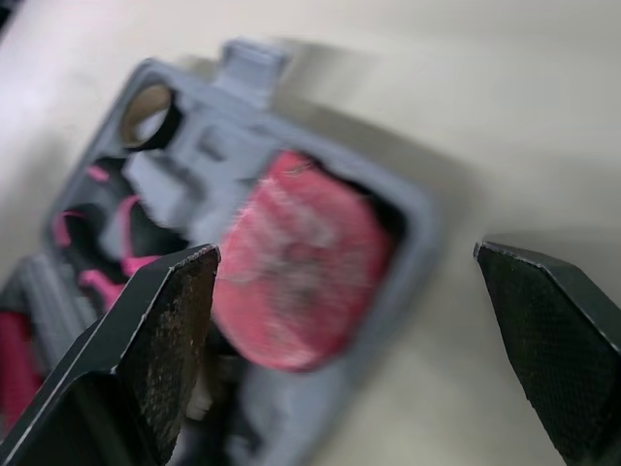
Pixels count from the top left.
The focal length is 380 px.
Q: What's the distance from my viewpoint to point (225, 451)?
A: Approx. 11.5 centimeters
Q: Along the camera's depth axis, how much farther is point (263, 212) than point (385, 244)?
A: Approx. 2.3 centimeters
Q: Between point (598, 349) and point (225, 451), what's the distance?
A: Approx. 10.3 centimeters
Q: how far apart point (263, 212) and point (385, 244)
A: Approx. 4.2 centimeters
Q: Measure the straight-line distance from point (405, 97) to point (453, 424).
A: Approx. 9.4 centimeters
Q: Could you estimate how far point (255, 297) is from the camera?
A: Approx. 11.3 centimeters
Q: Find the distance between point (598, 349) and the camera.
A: Approx. 5.8 centimeters
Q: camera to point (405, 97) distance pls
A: Approx. 12.1 centimeters
